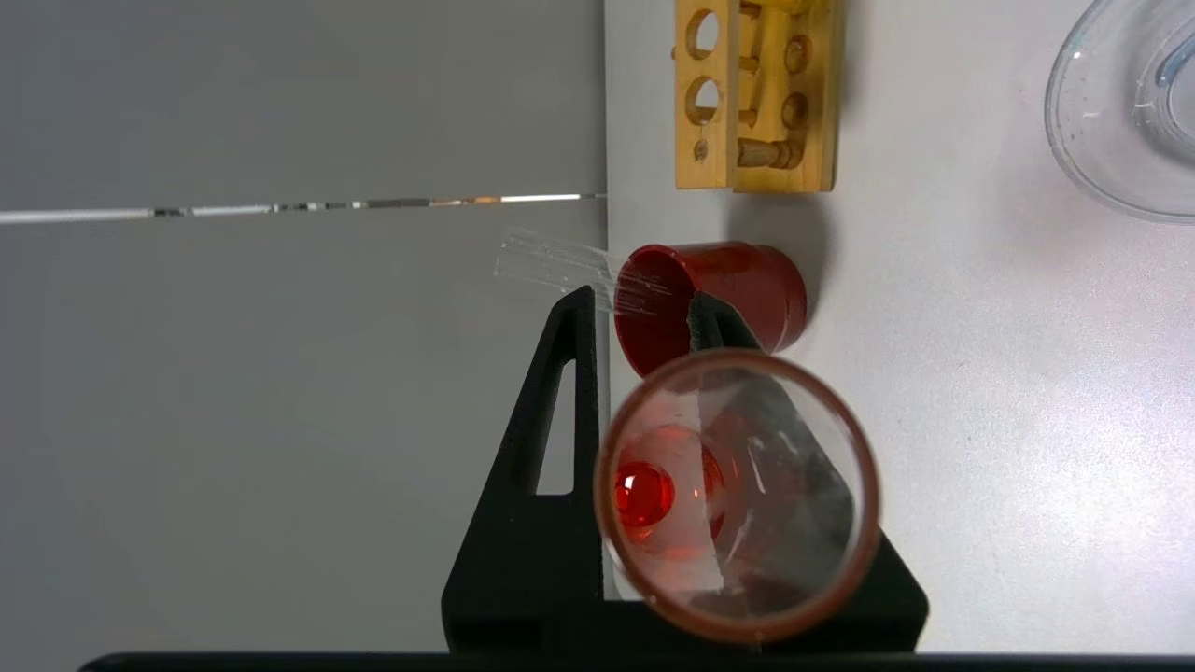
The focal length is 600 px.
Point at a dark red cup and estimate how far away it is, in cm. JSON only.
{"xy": [744, 273], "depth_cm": 33.2}
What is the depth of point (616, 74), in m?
0.479
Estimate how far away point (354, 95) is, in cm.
39.7
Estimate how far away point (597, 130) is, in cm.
50.4
